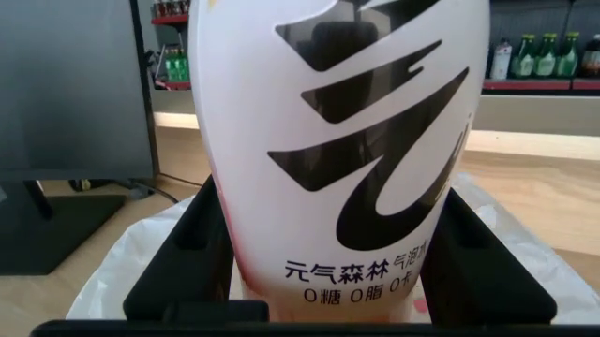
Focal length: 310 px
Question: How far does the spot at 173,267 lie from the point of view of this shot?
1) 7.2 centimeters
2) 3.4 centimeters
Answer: 1

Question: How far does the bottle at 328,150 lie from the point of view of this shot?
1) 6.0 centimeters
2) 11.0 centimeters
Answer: 1

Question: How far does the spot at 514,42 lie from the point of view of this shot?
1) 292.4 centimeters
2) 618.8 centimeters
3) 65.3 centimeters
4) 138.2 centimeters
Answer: 4

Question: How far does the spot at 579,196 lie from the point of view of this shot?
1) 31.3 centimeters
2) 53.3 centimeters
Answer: 1

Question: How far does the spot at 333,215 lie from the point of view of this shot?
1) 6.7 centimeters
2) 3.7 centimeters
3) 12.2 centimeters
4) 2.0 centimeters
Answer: 1

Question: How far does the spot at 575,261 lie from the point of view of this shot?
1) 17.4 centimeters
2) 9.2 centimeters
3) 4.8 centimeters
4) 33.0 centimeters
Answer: 4

